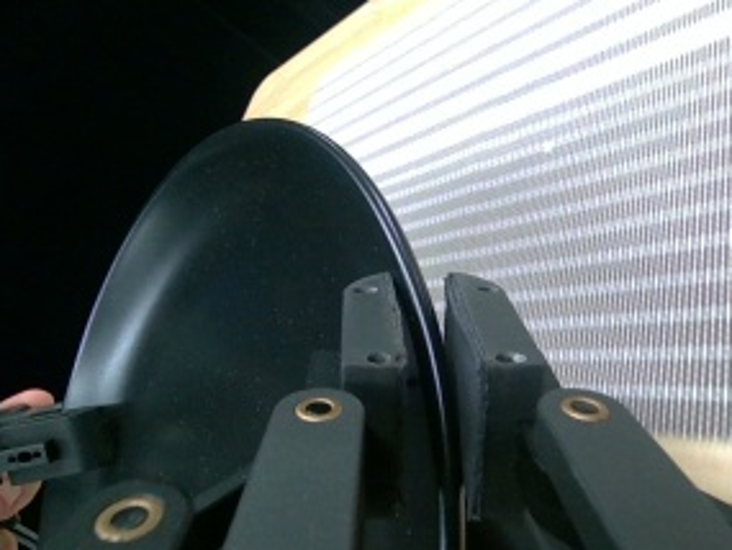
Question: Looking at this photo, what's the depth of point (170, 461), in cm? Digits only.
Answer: 19.3

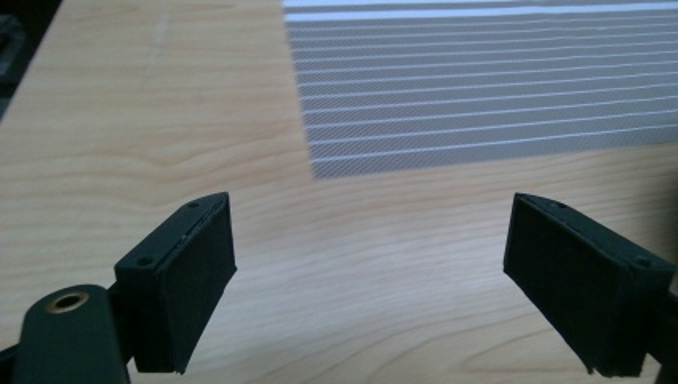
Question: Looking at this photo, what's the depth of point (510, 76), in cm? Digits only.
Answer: 24.6

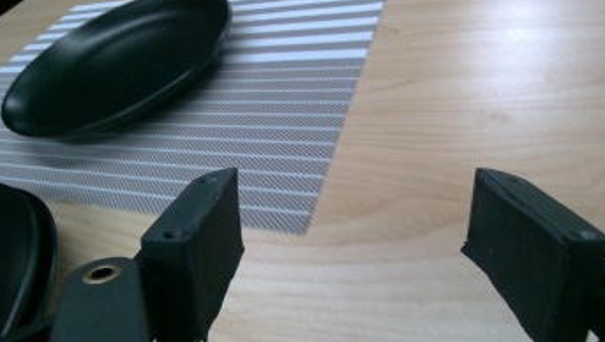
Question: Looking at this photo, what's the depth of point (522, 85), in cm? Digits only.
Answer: 22.1

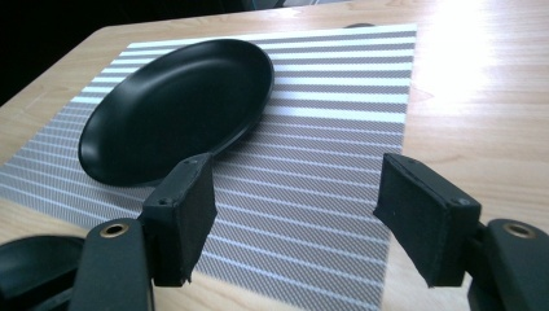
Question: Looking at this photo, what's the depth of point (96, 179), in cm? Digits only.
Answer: 24.0

